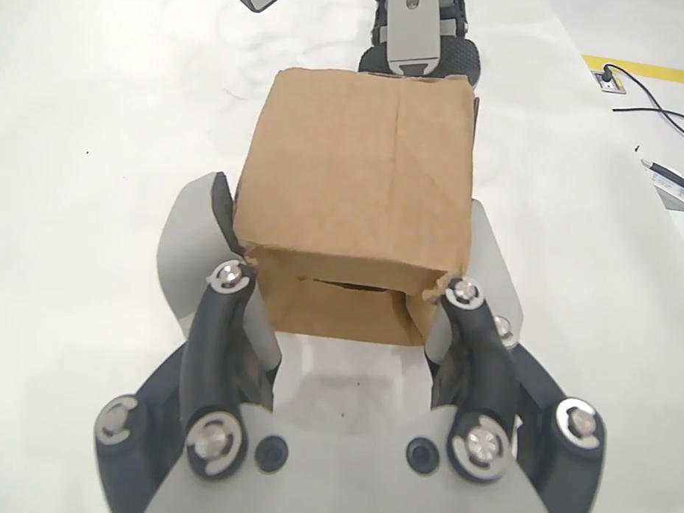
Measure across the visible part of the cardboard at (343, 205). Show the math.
Physical span: about 6.8 cm
Endpoints: (237, 199), (470, 213)
Span in the image = sqrt((470 - 237)^2 + (213 - 199)^2) = 233 px
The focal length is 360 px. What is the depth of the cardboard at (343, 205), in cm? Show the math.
Depth = focal length * physical span / span in the image = 360 * 6.8 / 233 = 10.5 cm
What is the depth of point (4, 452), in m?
0.12
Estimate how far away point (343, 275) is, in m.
0.10
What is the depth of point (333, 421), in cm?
14.1
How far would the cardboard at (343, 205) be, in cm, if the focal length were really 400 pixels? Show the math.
Depth = focal length * physical span / span in the image = 400 * 6.8 / 233 = 11.7 cm
